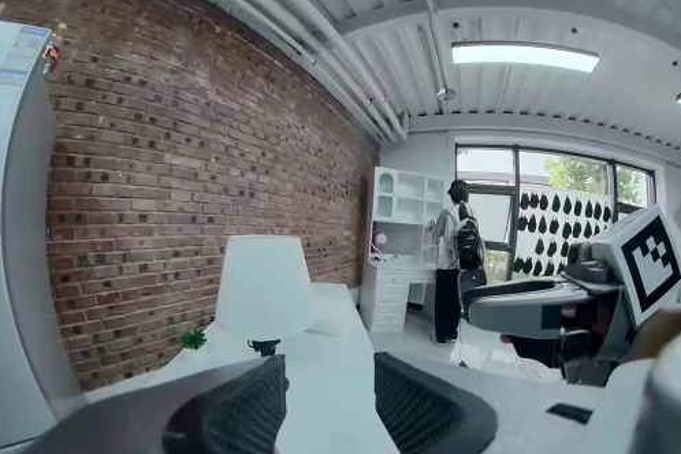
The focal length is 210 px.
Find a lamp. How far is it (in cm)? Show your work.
Location: (264, 290)
Opposite edges: (267, 235), (267, 339)
Span in pixels = 339 − 235 = 104 px
Actual span ≈ 18.0 cm
Distance = focal length × actual span / span in pixels = 210 × 18.0 / 104 = 36.3 cm
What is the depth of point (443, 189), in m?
2.47
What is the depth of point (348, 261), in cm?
252.6
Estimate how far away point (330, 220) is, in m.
2.10
